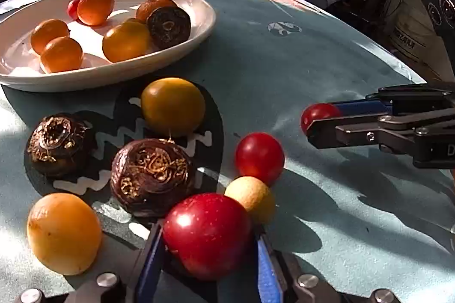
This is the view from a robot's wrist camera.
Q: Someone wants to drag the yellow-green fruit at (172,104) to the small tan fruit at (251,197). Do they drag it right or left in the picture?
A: Right.
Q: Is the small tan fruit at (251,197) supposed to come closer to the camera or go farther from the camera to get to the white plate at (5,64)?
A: Farther.
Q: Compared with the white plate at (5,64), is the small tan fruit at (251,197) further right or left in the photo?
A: Right.
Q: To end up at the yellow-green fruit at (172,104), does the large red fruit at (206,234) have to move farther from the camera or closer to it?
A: Farther.
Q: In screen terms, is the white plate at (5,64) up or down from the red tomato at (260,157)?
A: Up.
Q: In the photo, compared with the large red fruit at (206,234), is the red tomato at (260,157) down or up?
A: Up.
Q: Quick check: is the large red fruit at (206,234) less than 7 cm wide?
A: Yes.
